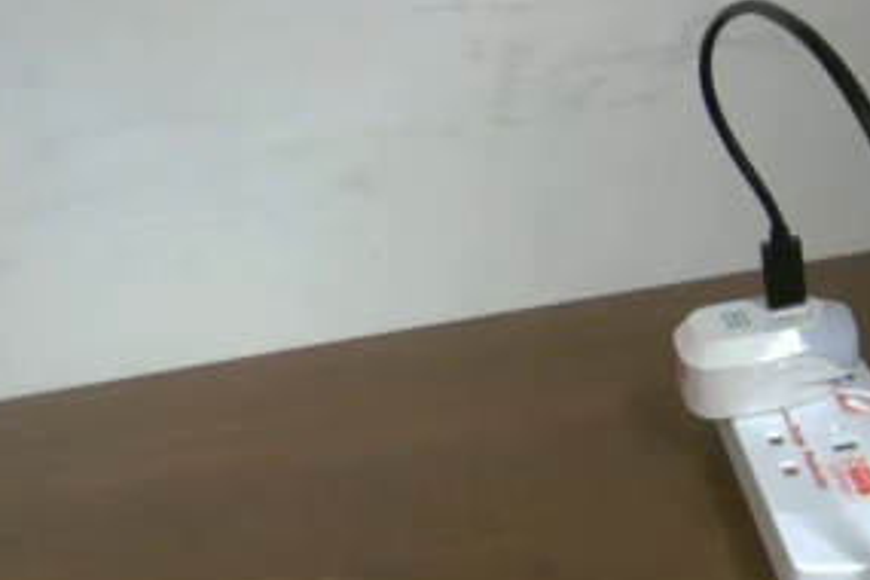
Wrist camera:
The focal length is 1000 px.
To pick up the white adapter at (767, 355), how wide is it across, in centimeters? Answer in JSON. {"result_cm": 4.5}
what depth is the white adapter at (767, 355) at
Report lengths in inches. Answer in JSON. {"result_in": 15.5}
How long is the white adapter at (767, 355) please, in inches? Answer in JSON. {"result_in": 2.7}
